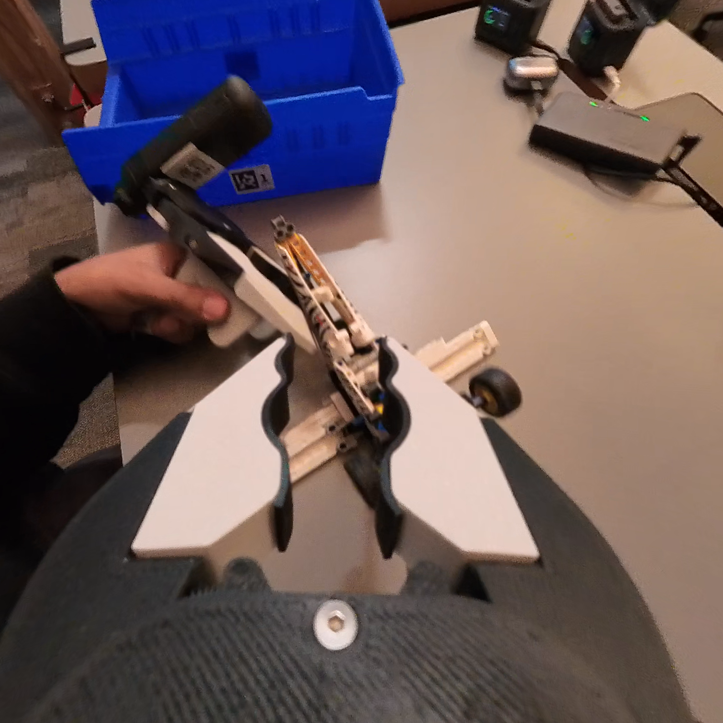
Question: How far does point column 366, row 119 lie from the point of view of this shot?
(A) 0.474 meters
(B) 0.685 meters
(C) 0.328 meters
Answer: C

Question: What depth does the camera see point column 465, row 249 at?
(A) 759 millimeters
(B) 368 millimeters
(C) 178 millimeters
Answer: B

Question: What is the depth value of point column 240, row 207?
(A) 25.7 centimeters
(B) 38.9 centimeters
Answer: B

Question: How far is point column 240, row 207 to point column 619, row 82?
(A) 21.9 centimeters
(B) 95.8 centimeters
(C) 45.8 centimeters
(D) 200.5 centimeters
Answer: C

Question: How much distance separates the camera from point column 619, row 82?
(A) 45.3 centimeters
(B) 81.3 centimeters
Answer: A

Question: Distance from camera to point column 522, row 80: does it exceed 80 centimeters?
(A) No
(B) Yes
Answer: A

